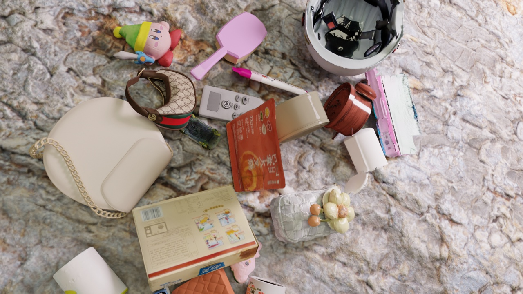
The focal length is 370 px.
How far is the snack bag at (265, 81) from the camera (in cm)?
89.5
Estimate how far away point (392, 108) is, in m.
0.94
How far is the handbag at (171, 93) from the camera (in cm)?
78.1
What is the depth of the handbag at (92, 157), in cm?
73.4
